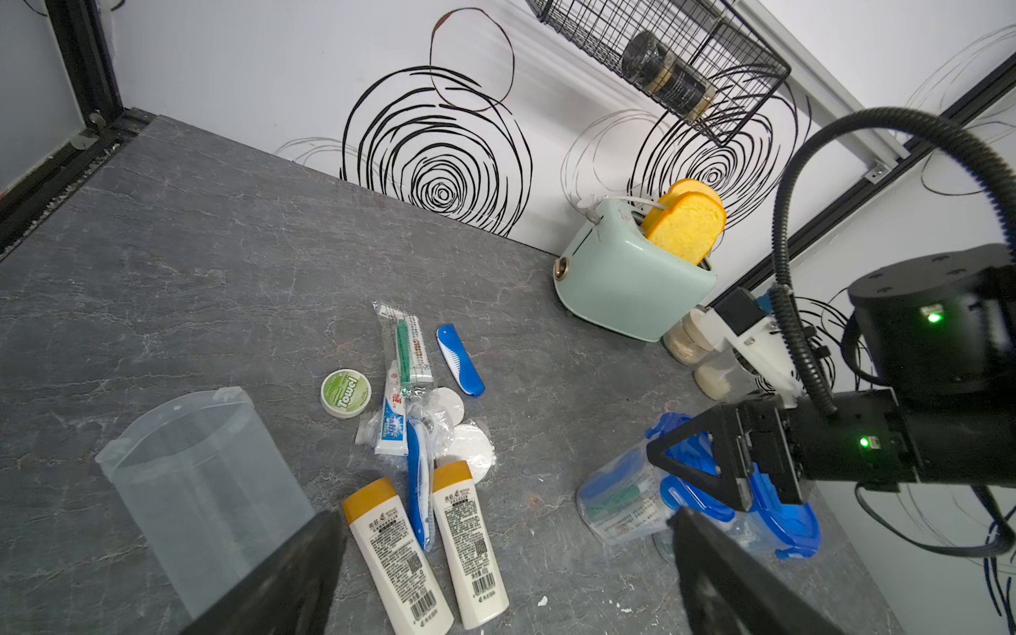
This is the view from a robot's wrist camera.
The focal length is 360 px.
1. Can you estimate how wide the round green tin actually is? Give it in centimetres. Use a full sentence.
The breadth of the round green tin is about 4.7 centimetres.
2. which is nearer, the green sachet or the toothpaste tube
Use a full sentence.
Of the toothpaste tube and the green sachet, the one nearer the lens is the toothpaste tube.
3. Estimate how far from the lens the round green tin is. Give it in centimetres. Use a full sentence.
The round green tin is at a depth of 34.9 centimetres.
